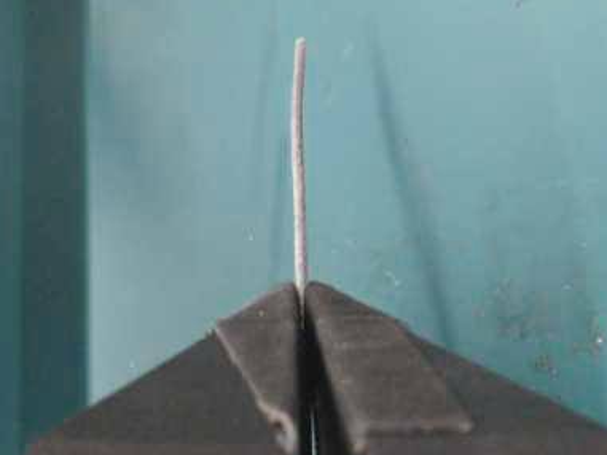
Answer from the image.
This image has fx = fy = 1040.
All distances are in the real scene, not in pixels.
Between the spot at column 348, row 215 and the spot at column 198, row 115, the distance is 39 millimeters.
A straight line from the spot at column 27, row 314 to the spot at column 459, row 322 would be 86 millimeters long.
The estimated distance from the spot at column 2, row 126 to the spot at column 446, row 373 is 147 millimeters.
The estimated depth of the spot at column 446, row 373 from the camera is 104 millimeters.
